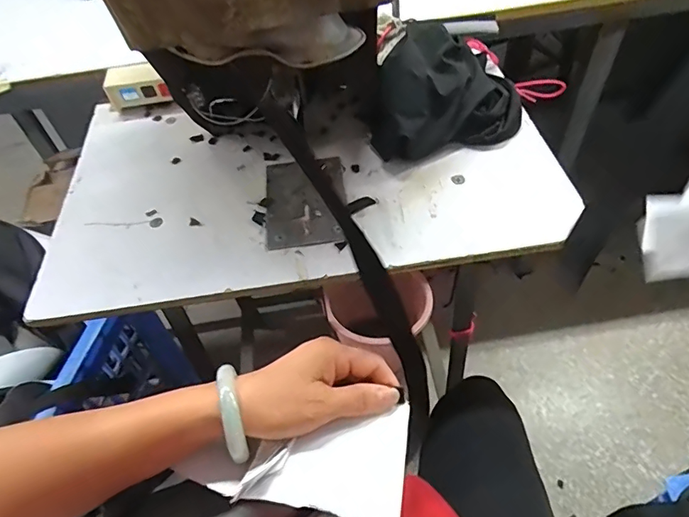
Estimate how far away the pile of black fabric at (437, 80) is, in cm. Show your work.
Opposite edges: (375, 102), (521, 101)
Real size ~ 18.6 cm
Size in the image = sqrt((521 - 375)**2 + (102 - 101)**2) = 146 px
Focal length ~ 480 px
Depth = focal length * real size / size in the image = 480 * 18.6 / 146 = 61.2 cm
